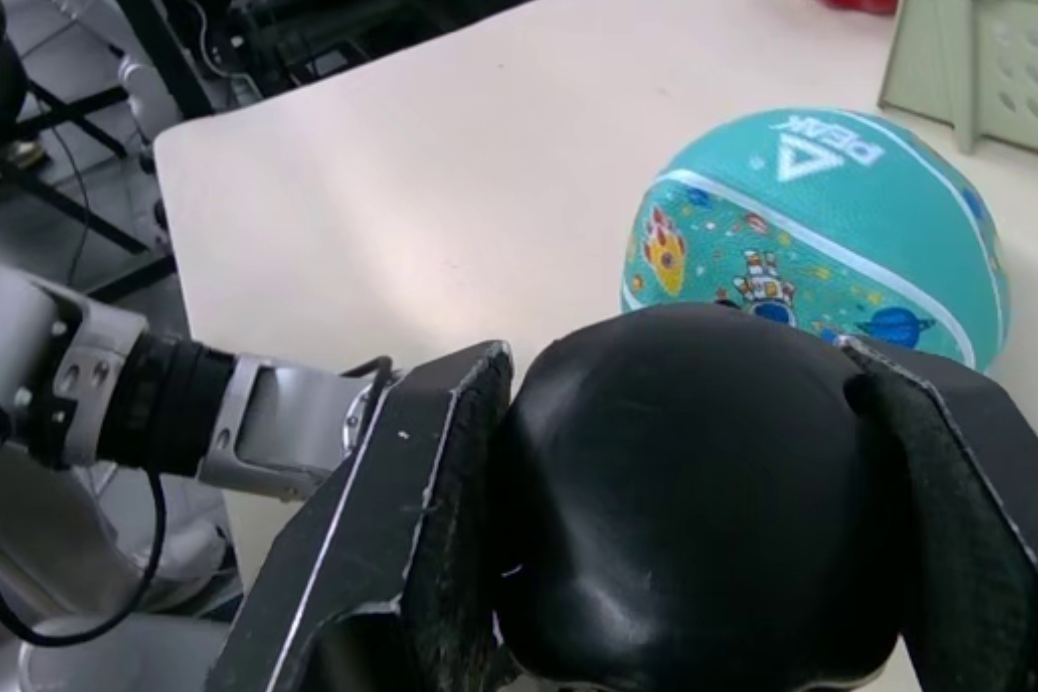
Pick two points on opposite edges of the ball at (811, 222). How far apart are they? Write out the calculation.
True span: about 15.1 cm
Edge pixels: (646, 194), (1001, 254)
Apparent span = sqrt((1001 - 646)^2 + (254 - 194)^2) = 360 px
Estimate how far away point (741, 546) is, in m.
0.071
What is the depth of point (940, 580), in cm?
7.1
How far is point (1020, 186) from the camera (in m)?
0.522
